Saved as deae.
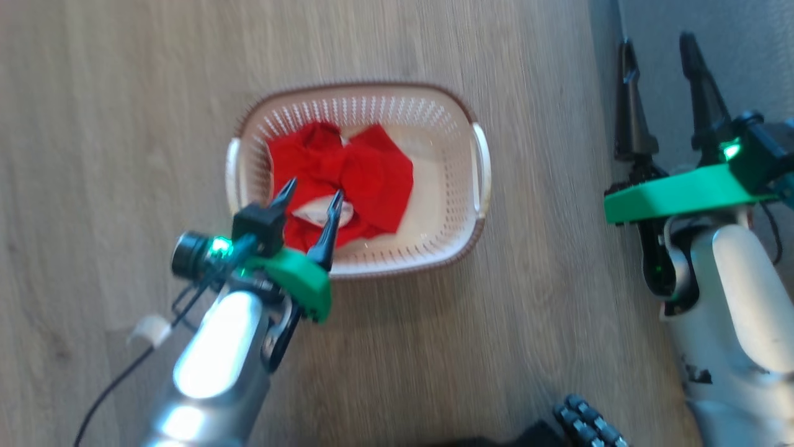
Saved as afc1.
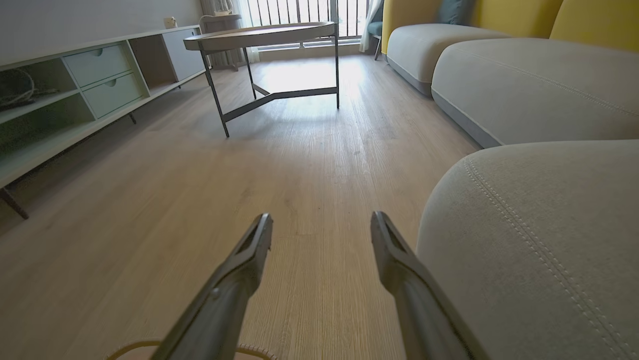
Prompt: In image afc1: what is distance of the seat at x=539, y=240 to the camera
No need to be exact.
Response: 0.22 metres.

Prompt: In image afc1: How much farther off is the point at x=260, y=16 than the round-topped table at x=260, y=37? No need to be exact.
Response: 2.02 metres.

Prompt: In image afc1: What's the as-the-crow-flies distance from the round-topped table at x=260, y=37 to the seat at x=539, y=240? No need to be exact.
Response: 1.14 metres.

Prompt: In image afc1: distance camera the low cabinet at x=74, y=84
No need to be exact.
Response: 1.09 metres.

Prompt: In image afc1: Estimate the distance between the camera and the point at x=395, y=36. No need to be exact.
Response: 2.06 metres.

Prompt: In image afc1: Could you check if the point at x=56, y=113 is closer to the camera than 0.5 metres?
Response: No.

